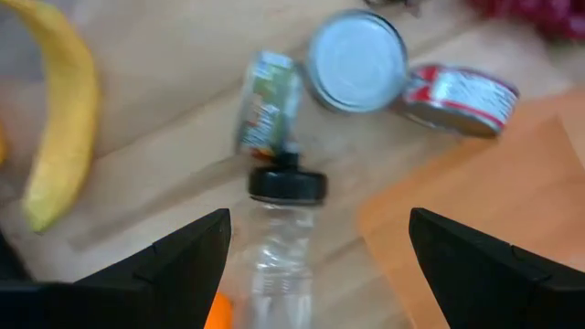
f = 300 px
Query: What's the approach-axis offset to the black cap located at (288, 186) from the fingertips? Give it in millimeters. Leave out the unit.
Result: 109
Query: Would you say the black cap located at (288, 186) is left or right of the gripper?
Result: left
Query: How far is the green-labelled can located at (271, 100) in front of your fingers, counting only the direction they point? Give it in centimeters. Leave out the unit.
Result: 10.5
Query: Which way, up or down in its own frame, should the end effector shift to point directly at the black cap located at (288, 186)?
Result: down
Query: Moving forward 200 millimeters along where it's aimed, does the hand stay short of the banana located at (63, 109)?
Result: No
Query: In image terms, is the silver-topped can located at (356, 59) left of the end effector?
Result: No
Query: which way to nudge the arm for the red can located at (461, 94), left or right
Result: right
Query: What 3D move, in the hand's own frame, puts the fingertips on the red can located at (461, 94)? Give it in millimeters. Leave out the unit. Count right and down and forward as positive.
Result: (112, -32, 127)
